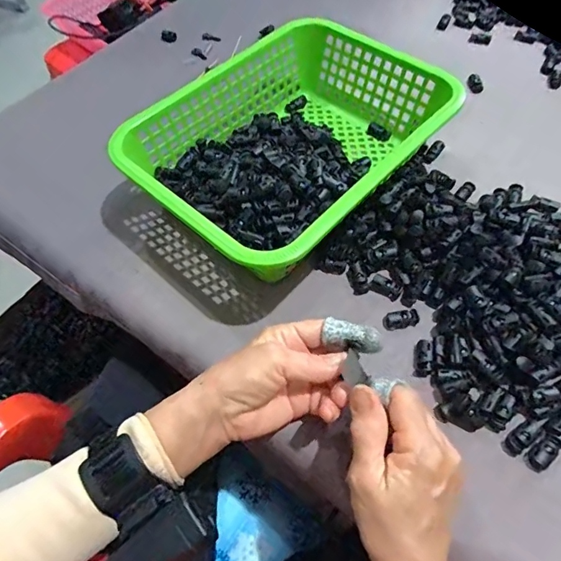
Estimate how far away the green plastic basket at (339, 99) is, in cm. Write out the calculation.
Edges: (188, 227), (382, 42)
Physical size ≈ 26.9 cm
Size in pixels = √((382 - 188)² + (227 - 42)²) = 268 px
Focal length ≈ 430 px
Depth = focal length · physical size / size in pixels = 430 · 26.9 / 268 = 43.2 cm
